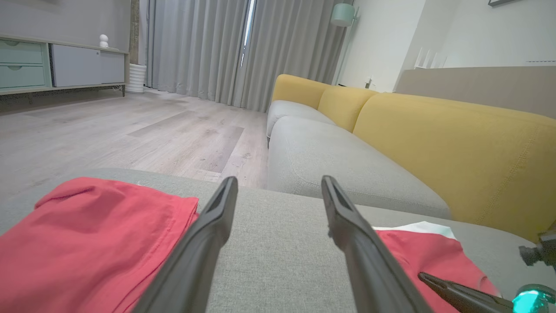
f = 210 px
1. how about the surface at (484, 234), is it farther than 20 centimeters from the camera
Yes.
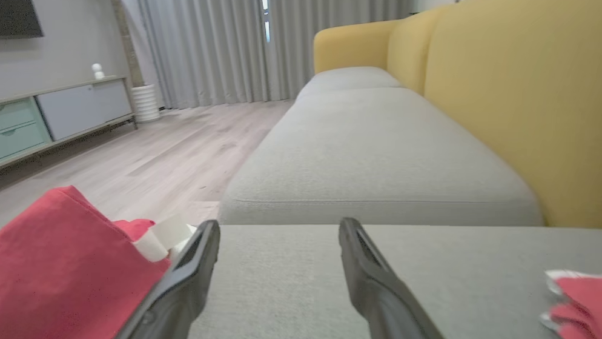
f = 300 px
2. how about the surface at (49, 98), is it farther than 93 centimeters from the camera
Yes.
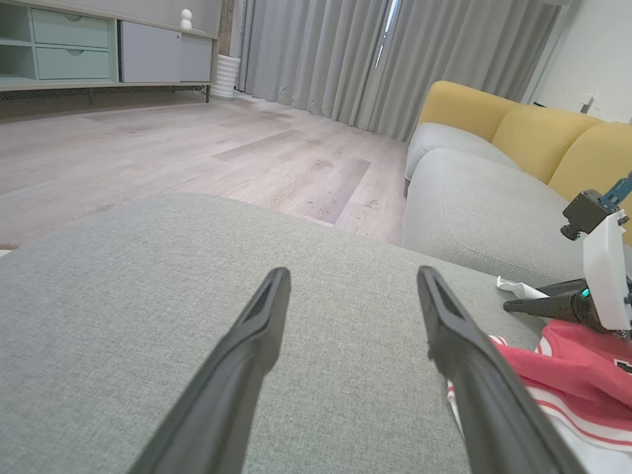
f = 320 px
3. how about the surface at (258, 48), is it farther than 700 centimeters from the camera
No.
